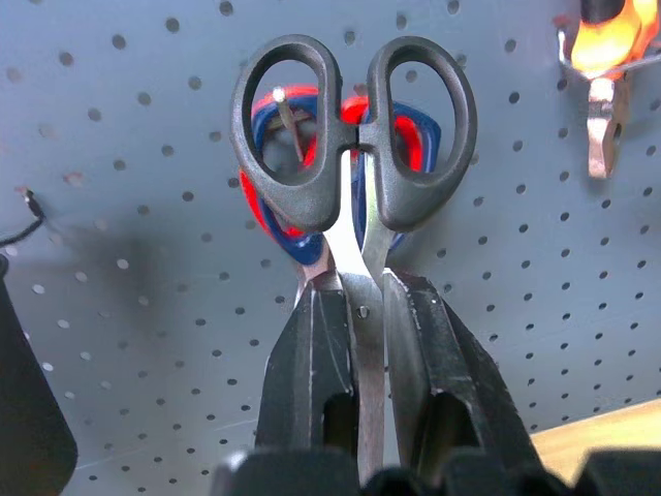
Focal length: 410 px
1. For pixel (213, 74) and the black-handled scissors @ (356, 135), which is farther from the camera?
Pixel (213, 74).
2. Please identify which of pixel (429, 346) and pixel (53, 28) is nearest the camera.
Pixel (429, 346).
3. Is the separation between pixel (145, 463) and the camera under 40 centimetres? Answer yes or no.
Yes.
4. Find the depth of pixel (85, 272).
22 centimetres.
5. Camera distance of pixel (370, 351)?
10 centimetres.
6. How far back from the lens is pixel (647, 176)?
23 centimetres.
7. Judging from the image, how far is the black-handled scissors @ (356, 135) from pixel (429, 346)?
5 centimetres.
